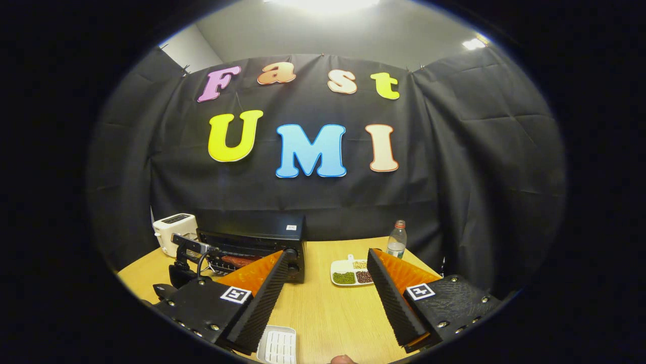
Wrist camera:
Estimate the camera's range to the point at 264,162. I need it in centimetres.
~75 cm.
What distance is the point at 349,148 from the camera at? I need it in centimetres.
~78 cm.
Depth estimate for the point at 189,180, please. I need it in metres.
~0.70 m.
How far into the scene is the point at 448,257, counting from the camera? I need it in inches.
~25 in.
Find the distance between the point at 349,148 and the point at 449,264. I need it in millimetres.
~923 mm.
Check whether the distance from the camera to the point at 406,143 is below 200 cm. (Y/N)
Y.
